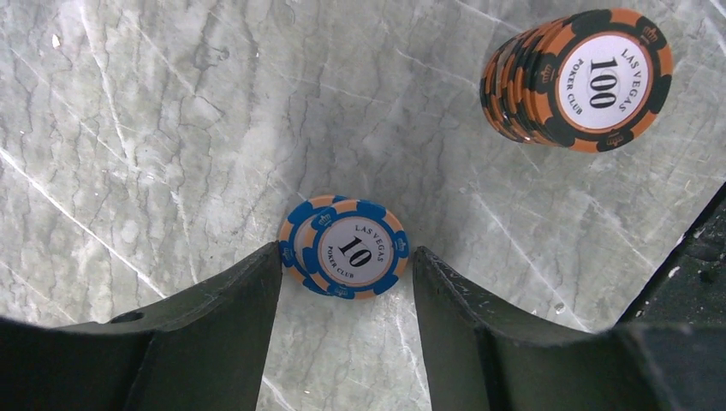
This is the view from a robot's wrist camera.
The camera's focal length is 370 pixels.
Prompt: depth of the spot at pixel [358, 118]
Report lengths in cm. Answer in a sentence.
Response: Its depth is about 13.9 centimetres.

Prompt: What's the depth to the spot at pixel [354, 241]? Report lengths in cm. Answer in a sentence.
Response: I'd say 13.7 centimetres.

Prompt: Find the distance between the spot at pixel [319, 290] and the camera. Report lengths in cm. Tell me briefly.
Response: Somewhere near 14.4 centimetres.

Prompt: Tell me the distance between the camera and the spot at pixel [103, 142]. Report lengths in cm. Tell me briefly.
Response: Looks like 14.2 centimetres.

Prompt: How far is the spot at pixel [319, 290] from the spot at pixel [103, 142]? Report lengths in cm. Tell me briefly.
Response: 10.2 centimetres

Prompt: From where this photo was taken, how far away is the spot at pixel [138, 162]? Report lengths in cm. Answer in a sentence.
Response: It's about 14.4 centimetres away.

